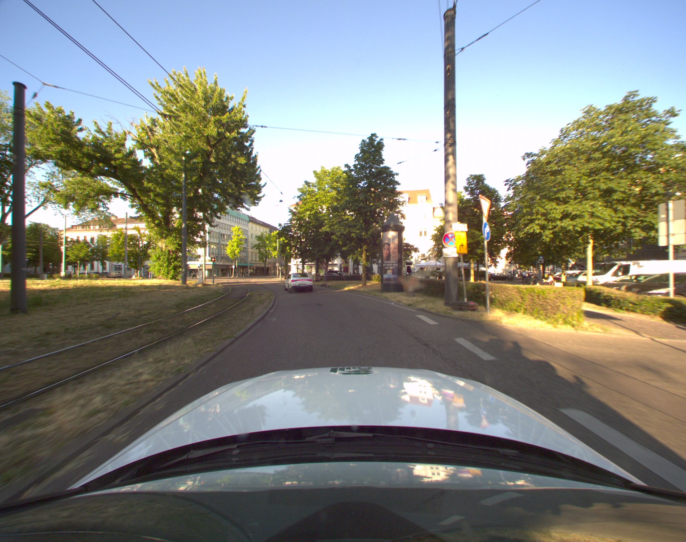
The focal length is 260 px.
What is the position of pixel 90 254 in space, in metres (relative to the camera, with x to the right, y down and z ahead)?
(-55.89, -3.23, 55.68)

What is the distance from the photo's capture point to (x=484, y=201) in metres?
8.11

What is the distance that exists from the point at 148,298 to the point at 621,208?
2155 cm

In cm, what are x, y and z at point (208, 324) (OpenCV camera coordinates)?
(-417, 163, 770)

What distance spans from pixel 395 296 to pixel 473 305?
14.6 feet

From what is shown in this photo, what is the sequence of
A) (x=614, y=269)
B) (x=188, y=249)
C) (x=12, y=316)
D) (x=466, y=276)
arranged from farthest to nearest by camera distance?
(x=466, y=276), (x=188, y=249), (x=614, y=269), (x=12, y=316)

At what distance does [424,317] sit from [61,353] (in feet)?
28.1

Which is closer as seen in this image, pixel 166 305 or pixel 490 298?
pixel 490 298

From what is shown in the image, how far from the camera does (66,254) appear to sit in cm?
5065

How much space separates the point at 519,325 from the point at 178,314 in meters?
10.9

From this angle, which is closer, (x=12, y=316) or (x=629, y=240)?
(x=12, y=316)

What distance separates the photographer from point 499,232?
20.5m

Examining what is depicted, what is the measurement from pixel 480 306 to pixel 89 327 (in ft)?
39.6

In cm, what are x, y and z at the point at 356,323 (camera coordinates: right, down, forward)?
(26, 156, 754)

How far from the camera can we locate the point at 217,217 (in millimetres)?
26394

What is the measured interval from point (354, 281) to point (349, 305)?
18262 millimetres

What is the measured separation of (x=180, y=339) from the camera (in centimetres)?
602

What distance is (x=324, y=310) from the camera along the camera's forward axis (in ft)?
33.4

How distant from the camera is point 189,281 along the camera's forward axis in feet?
88.8

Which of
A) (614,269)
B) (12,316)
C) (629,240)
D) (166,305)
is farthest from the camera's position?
(614,269)

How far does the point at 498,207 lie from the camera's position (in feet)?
69.4

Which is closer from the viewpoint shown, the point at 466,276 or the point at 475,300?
the point at 475,300

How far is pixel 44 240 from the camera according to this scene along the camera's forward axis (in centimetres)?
5316
